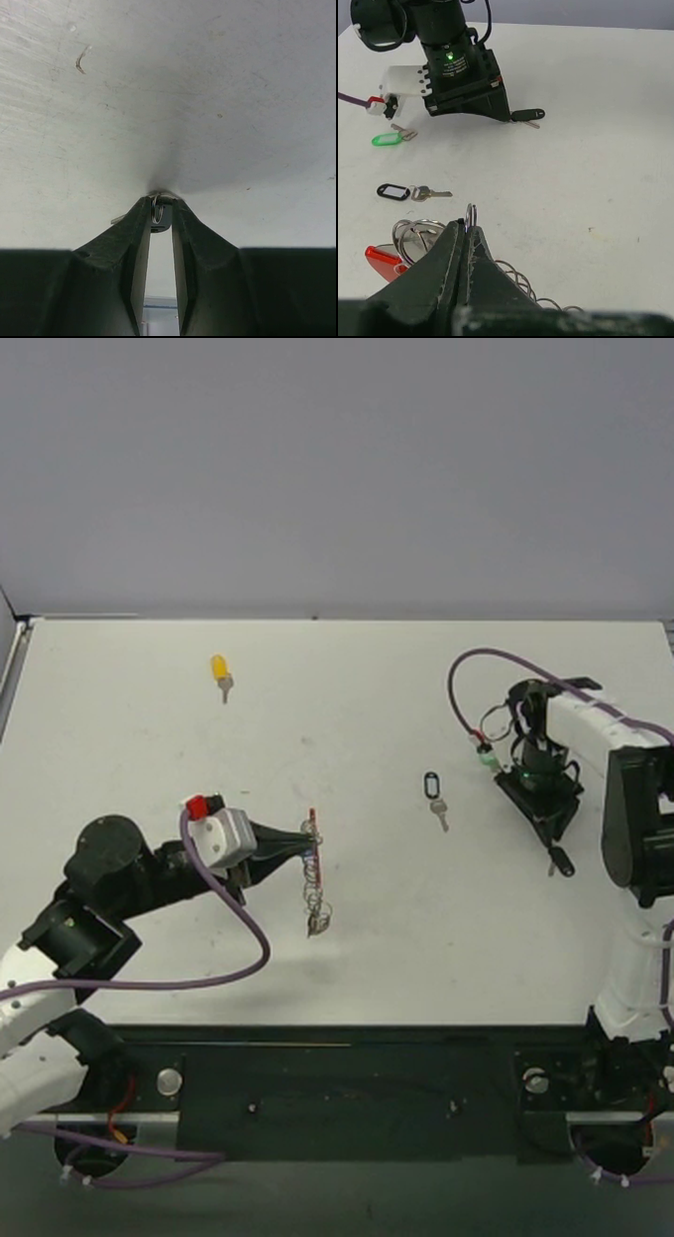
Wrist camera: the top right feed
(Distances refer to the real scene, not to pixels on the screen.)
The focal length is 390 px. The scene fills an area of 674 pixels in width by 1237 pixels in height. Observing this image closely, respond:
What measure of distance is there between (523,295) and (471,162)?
0.444 m

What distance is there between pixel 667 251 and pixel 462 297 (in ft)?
1.231

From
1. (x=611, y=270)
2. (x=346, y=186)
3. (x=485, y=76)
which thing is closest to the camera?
(x=611, y=270)

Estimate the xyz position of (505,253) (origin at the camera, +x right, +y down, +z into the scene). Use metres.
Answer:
(-0.001, 0.094, 0.422)

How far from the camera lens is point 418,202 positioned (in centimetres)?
48.3

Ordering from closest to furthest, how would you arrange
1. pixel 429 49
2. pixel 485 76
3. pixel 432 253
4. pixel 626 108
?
pixel 432 253 → pixel 429 49 → pixel 485 76 → pixel 626 108

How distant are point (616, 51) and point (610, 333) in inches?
26.59

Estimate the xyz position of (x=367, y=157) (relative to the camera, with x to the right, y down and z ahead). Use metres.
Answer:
(-0.201, -0.016, 0.552)

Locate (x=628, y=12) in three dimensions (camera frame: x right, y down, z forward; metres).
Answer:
(0.219, -0.280, 0.732)

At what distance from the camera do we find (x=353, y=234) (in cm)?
46.2

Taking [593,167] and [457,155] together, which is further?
[457,155]

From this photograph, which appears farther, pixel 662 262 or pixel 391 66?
pixel 391 66

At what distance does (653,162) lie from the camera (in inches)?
19.23

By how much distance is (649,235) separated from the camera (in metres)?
0.421

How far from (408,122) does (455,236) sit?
1.628 feet

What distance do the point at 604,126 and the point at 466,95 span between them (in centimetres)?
19.4

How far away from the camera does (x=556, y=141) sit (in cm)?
53.0

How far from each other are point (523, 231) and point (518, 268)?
0.151ft

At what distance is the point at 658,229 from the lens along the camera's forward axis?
0.424 m

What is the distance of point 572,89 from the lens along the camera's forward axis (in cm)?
60.0

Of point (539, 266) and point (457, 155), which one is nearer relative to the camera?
point (539, 266)

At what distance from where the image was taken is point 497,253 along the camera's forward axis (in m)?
0.424

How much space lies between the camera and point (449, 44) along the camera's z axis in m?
0.434
